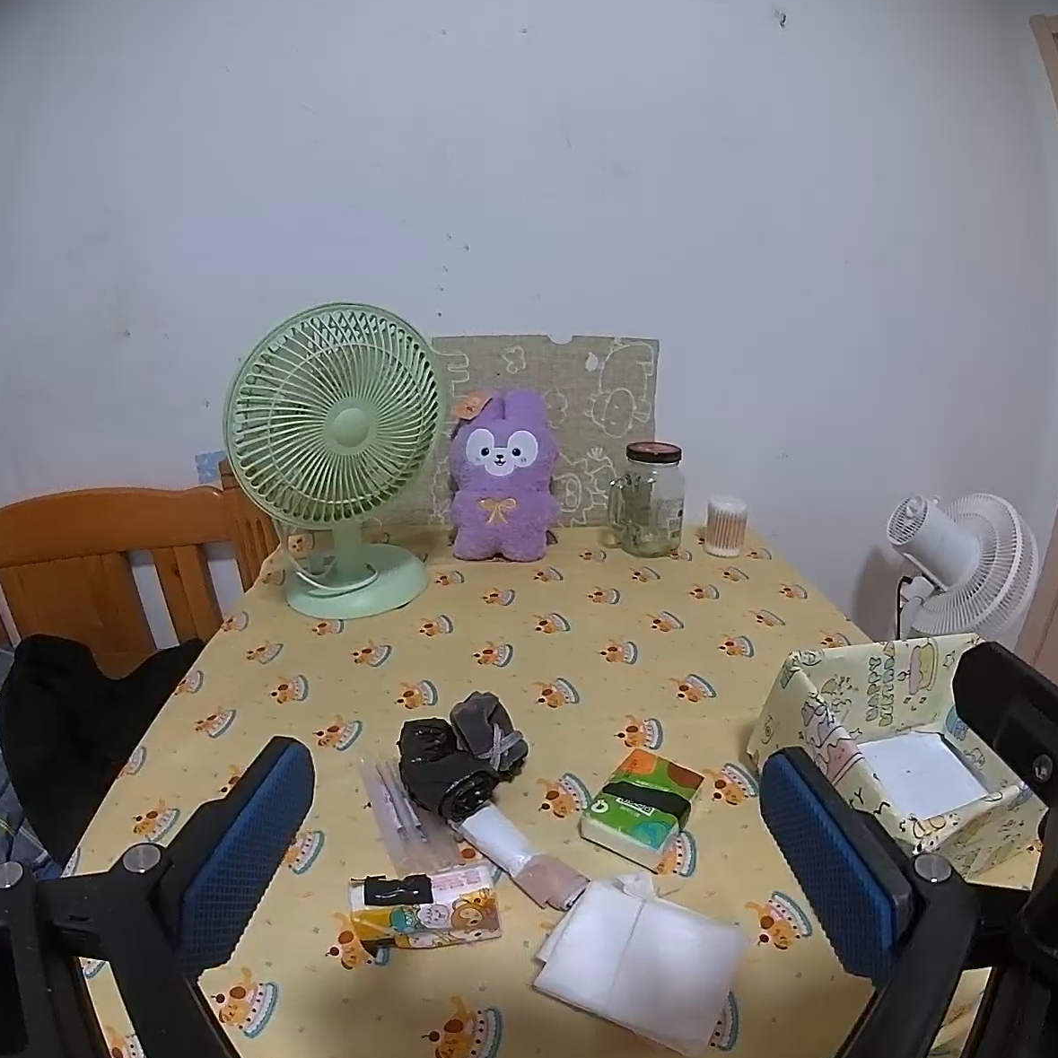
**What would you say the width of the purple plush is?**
12.4 cm.

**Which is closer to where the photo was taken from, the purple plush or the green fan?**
The green fan.

